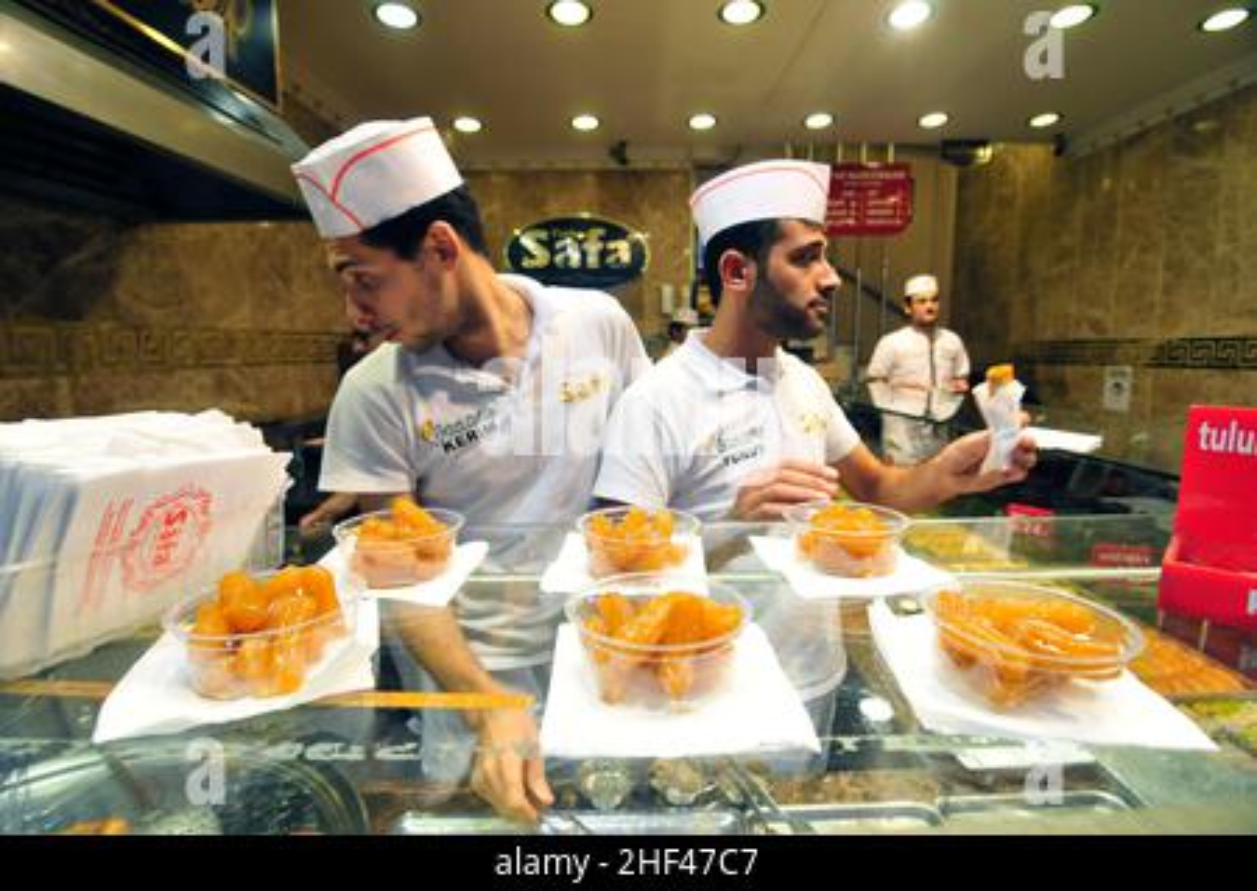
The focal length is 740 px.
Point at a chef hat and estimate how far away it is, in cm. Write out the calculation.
Position in the image: (375, 174)
Endpoints: (305, 199), (448, 152)
Apparent span = √((448 − 305)² + (199 − 152)²) = 151 px
Physical span ≈ 22.6 cm
Depth = focal length × physical span ÷ apparent span = 740 × 22.6 ÷ 151 = 110.8 cm
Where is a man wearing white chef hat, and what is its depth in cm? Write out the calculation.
Position in the image: (462, 392)
Endpoints: (406, 124), (534, 816)
Apparent span = √((534 − 406)² + (816 − 124)²) = 704 px
Physical span ≈ 116.6 cm
Depth = focal length × physical span ÷ apparent span = 740 × 116.6 ÷ 704 = 122.6 cm
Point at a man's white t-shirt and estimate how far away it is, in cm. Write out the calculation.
Position in the image: (490, 414)
Endpoints: (319, 479), (649, 361)
Apparent span = √((649 − 319)² + (479 − 361)²) = 350 px
Physical span ≈ 59.1 cm
Depth = focal length × physical span ÷ apparent span = 740 × 59.1 ÷ 350 = 125.0 cm
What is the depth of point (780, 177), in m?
1.287
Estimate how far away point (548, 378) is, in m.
1.292
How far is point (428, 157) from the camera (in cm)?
117.6
